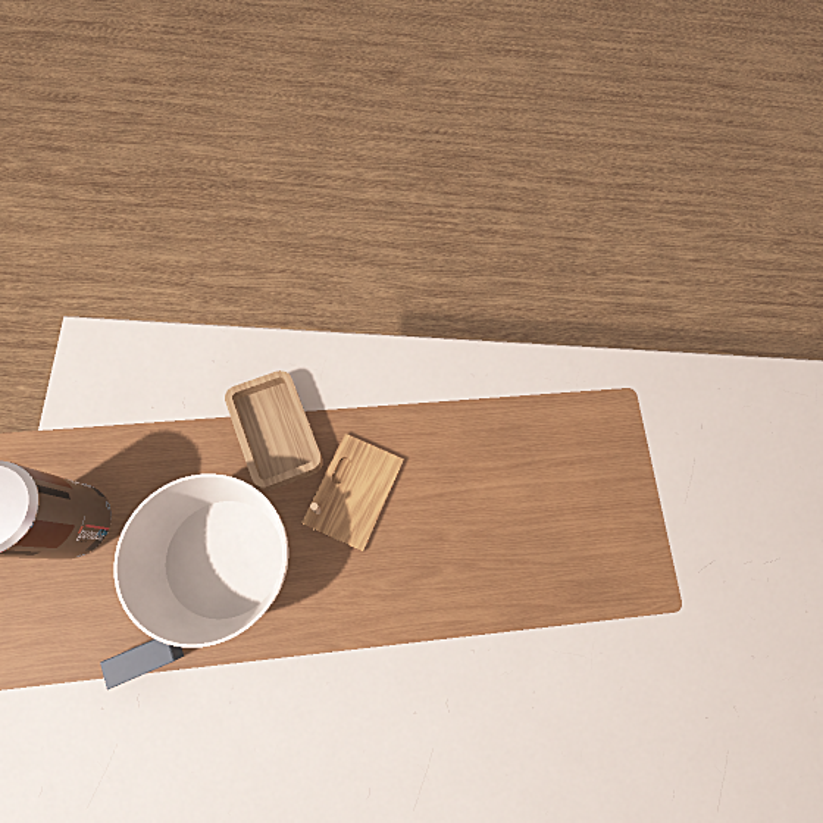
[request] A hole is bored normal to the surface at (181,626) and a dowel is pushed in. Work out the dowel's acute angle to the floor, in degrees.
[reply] 10°
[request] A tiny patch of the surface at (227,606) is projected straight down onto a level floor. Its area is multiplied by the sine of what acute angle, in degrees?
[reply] 90°
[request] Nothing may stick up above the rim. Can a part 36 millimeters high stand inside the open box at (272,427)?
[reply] no
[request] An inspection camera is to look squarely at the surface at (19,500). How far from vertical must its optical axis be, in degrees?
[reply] 0°
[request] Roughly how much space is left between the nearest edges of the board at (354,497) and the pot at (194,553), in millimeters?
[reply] 19 millimeters
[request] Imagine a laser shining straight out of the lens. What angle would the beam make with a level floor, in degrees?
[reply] 74°
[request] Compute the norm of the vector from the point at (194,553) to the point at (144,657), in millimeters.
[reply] 89 millimeters
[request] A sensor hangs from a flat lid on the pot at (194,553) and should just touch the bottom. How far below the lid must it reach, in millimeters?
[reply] 70 millimeters
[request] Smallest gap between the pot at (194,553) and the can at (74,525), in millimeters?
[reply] 42 millimeters
